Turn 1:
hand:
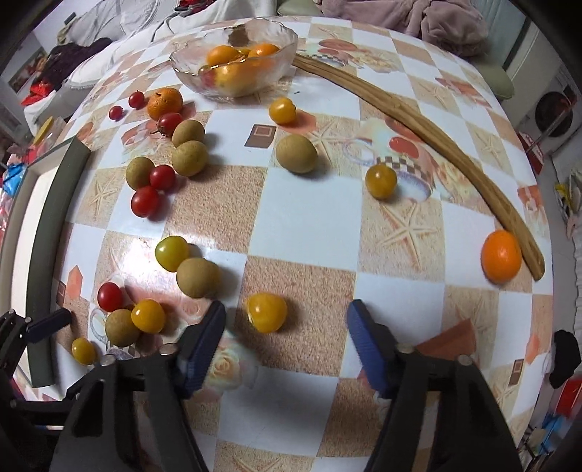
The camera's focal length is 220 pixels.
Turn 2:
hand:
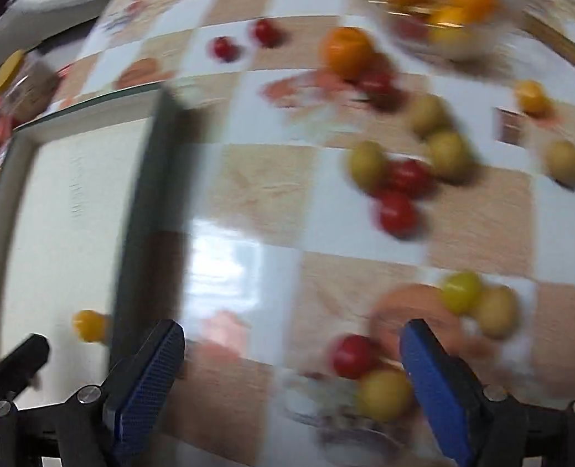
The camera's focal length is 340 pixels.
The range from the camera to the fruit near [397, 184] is 16.8 centimetres.
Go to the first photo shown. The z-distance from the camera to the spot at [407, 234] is 13.2 centimetres.
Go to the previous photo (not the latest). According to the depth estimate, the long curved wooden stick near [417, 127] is 14.6 centimetres from the camera.
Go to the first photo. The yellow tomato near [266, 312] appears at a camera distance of 10.8 centimetres.
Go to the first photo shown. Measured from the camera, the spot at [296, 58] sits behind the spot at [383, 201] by 4.1 centimetres.
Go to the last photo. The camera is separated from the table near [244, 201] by 20.3 centimetres.
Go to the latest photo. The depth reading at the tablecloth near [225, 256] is 19.6 centimetres.
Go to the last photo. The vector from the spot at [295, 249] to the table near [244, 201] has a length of 4.4 centimetres.
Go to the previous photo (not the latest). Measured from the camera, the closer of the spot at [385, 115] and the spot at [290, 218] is the spot at [290, 218].
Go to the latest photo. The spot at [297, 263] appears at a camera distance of 18.4 centimetres.
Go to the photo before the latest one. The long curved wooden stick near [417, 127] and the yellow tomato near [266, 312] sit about 18.7 centimetres from each other.
